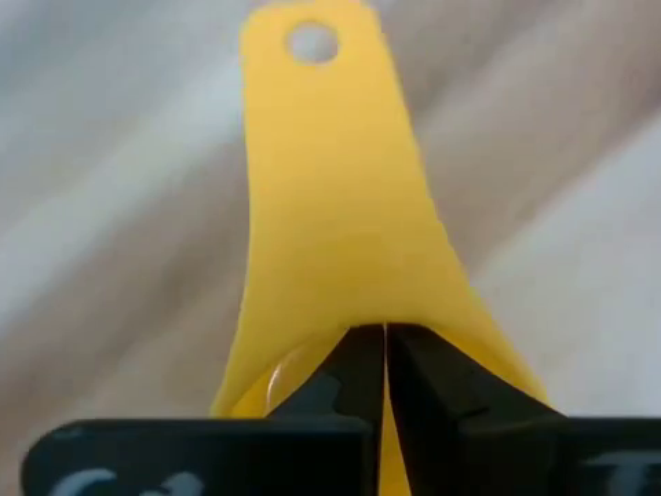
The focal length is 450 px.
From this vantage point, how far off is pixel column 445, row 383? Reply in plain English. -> The range from the camera to pixel column 445, row 383 is 6.8 cm.
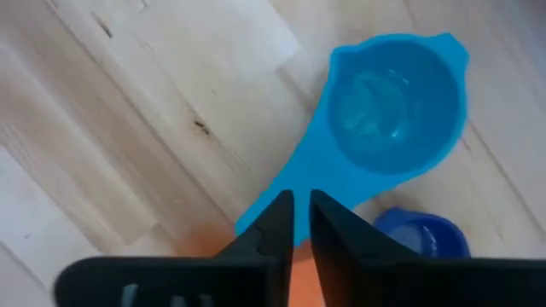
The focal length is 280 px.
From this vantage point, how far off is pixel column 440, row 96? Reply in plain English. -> The range from the camera to pixel column 440, row 96 is 13.2 cm.
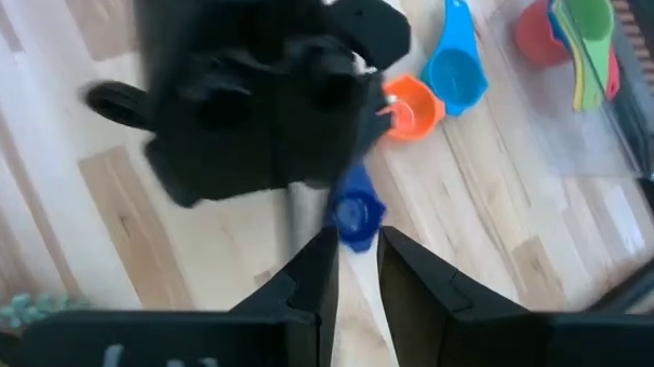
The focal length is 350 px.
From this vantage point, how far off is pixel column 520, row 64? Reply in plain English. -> The range from the camera to pixel column 520, row 64 is 41.5 cm.
